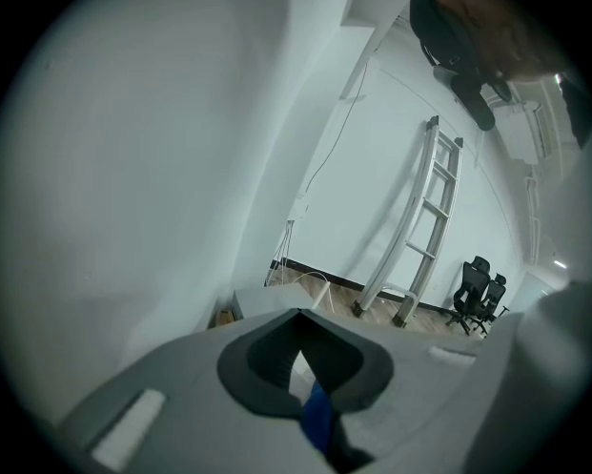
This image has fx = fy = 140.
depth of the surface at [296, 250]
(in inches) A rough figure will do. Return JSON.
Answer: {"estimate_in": 49}
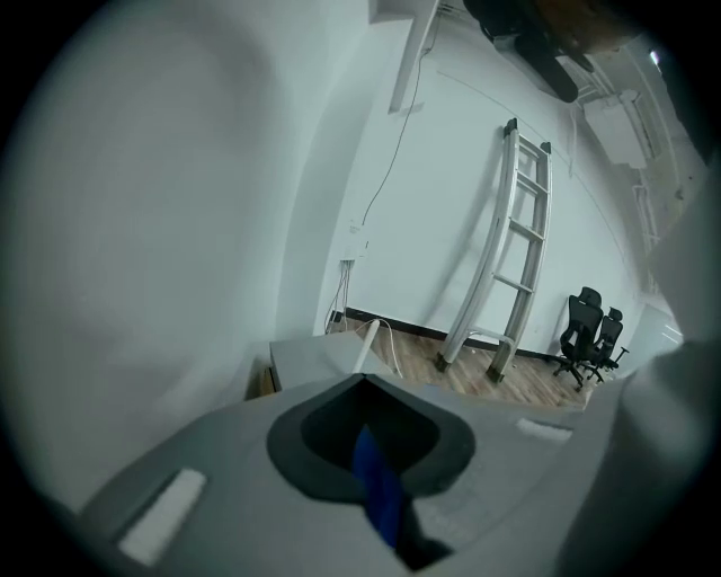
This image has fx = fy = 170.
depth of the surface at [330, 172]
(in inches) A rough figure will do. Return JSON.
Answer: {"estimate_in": 14}
